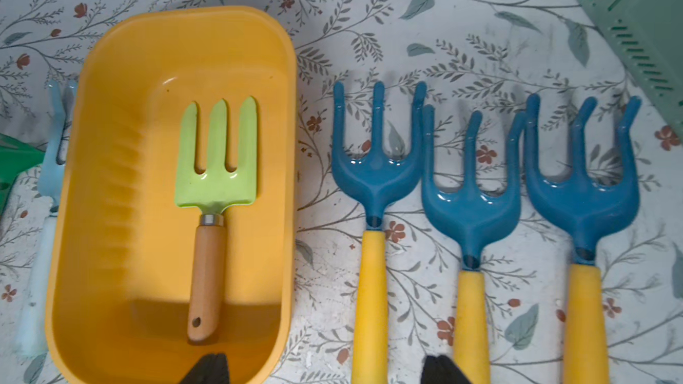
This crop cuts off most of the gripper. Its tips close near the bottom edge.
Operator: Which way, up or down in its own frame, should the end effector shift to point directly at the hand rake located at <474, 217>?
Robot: Down.
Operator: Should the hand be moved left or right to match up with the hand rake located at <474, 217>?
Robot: Right.
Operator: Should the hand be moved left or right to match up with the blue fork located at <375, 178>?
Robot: Right.
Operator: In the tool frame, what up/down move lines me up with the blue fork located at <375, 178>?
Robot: Down 3.5 centimeters.
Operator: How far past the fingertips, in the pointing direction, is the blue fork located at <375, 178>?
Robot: 18.2 centimeters.
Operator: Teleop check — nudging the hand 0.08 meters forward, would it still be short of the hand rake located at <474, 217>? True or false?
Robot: True.
